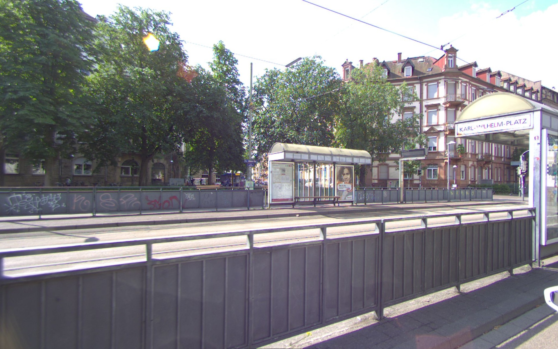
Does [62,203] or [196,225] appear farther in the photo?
[62,203]

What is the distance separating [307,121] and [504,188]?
32432mm

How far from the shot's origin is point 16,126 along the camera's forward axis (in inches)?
662

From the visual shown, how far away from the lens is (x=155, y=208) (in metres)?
10.7

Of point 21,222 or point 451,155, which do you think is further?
point 451,155

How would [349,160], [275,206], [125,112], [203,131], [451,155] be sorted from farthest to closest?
[451,155] → [203,131] → [125,112] → [349,160] → [275,206]

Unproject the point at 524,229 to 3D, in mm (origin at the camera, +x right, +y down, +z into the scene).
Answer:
(3940, 819, 4638)

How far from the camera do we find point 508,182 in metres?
40.4

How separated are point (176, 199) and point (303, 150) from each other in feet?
18.4

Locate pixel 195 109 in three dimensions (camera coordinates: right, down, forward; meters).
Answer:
(-6.20, -4.64, 20.73)

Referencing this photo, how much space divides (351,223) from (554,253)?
193 inches

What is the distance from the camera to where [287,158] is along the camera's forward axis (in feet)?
44.9

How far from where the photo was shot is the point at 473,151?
138ft

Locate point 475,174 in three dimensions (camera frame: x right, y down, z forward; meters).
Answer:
(28.90, -0.29, 42.54)

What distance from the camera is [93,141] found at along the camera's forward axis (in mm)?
19838

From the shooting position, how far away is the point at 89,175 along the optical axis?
107 ft

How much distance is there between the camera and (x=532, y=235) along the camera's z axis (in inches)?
188

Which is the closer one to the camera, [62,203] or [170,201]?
[62,203]

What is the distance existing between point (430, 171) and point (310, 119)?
22294 mm

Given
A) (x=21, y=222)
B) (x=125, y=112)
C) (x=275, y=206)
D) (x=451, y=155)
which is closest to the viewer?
(x=21, y=222)

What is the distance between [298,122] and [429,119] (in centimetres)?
2606

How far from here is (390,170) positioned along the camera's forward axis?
139 ft

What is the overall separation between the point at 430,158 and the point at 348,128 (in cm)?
2183
